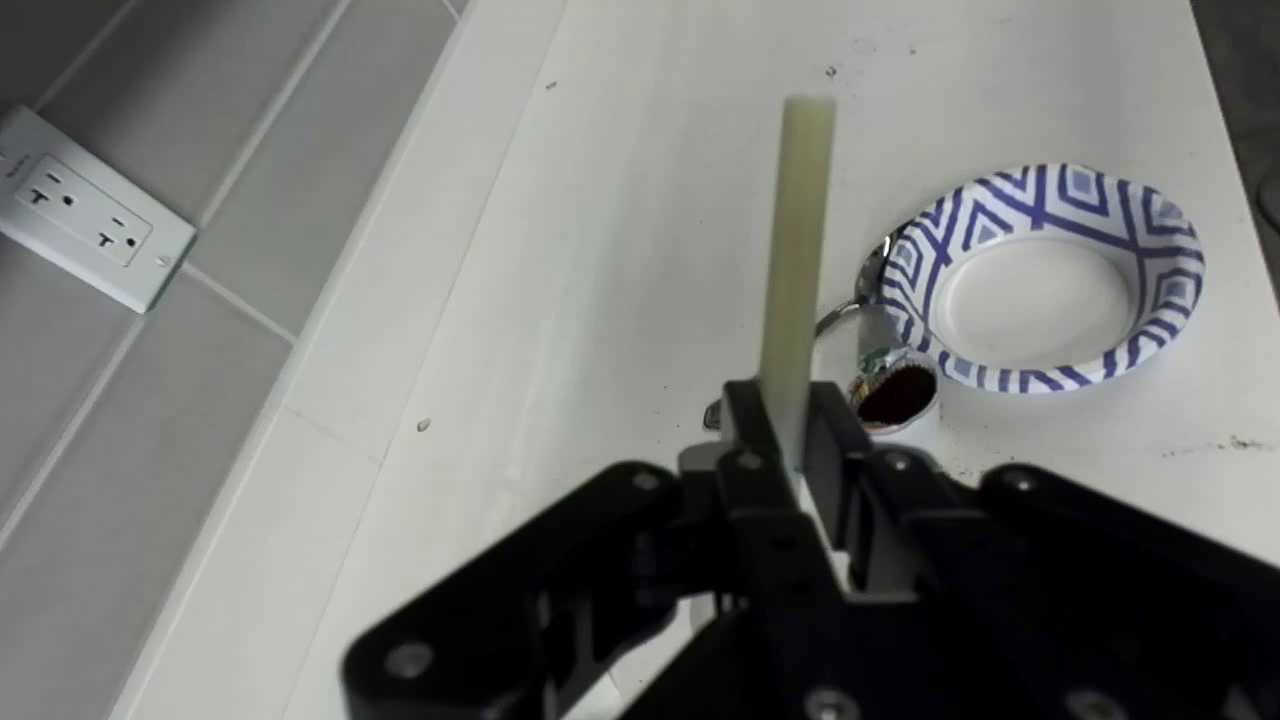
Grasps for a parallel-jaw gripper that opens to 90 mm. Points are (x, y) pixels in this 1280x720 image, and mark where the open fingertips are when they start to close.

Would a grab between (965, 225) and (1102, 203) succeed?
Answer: No

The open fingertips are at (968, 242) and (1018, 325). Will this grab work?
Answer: No

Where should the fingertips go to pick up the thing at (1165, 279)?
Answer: [[875, 327], [975, 312]]

